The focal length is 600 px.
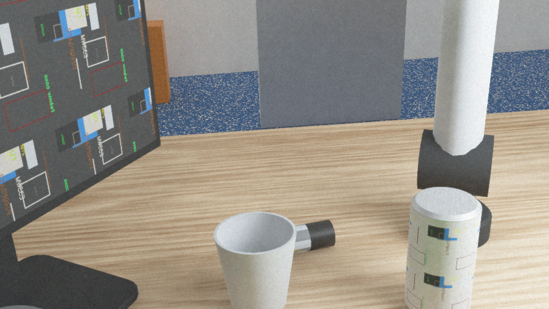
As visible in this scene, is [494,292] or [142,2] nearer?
[494,292]

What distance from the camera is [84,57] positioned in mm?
628

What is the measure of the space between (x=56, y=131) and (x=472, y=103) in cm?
44.1

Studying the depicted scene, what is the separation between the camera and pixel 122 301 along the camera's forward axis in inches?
24.66

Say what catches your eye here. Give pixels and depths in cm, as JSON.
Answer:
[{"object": "can", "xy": [442, 249], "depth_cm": 55.7}, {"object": "cup", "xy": [256, 270], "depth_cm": 57.4}, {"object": "battery", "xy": [314, 236], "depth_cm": 70.5}]

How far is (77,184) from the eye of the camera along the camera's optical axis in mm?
647

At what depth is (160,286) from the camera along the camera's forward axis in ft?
2.185

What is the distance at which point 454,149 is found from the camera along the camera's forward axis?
0.676 metres

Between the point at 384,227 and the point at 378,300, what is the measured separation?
6.03 inches

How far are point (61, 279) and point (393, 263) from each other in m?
0.377

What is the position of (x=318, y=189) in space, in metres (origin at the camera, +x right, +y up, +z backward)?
(0.064, -0.051, -0.871)

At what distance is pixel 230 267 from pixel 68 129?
223 millimetres

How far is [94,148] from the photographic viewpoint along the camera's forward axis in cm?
66.2

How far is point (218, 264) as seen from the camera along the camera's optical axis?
701 mm

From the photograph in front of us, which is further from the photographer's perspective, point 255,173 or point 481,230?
point 255,173

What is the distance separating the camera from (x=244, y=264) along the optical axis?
57.2 cm

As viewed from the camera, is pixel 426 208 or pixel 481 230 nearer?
pixel 426 208

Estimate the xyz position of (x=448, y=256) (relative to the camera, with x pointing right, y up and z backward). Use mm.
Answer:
(163, -96, -559)
